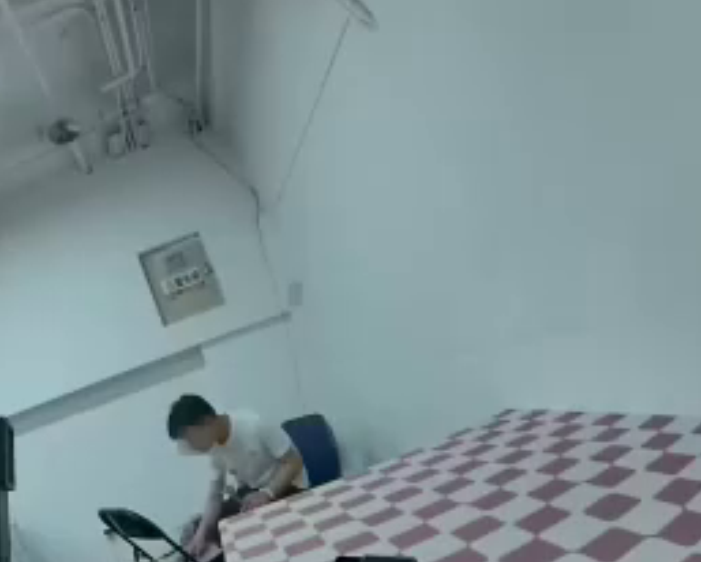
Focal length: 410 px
Q1. Which of the surface at (75, 145) and the surface at (233, 159) is at the front, depth-wise?
A1. the surface at (75, 145)

Q2. Answer this for the image: the surface at (249, 53) closer to the camera than the surface at (522, 527)? (yes/no)
A2. no

Q3. I'm wondering how far the surface at (249, 53) is from the surface at (151, 285).
A3. around 1.62 m

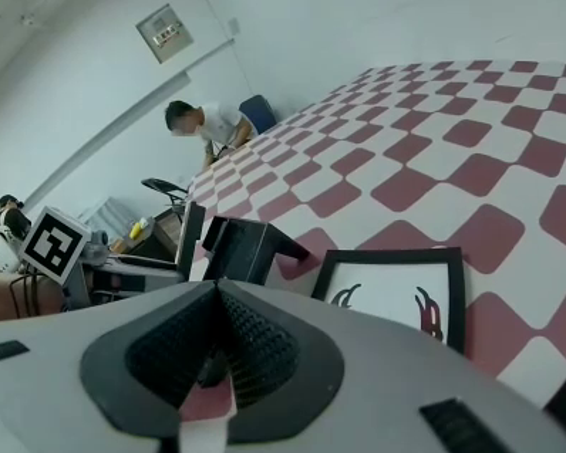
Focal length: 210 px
Q4. Answer this for the image: the surface at (282, 110) closer to the camera than the surface at (216, 118)? (yes/no)
A4. no

Q5. I'm wondering how far the surface at (88, 87) is from the surface at (24, 185).
A5. around 1.92 m

